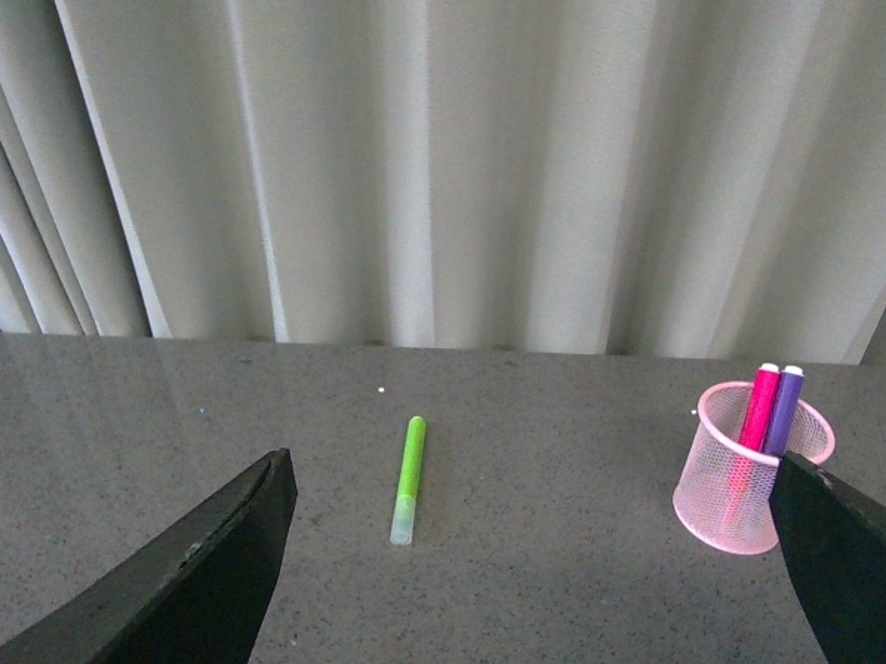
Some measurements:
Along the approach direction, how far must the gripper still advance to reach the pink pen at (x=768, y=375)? 9.0 inches
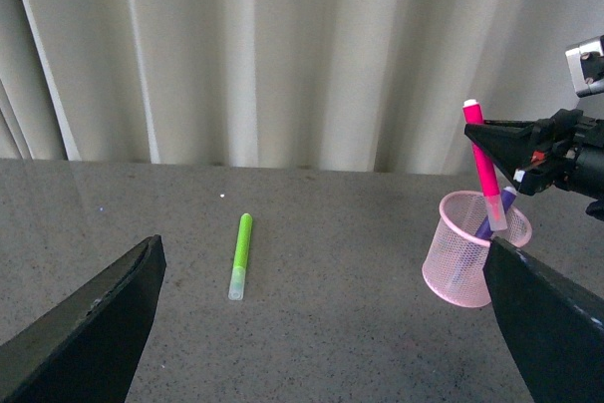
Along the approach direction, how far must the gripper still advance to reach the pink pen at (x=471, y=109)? 9.6 inches
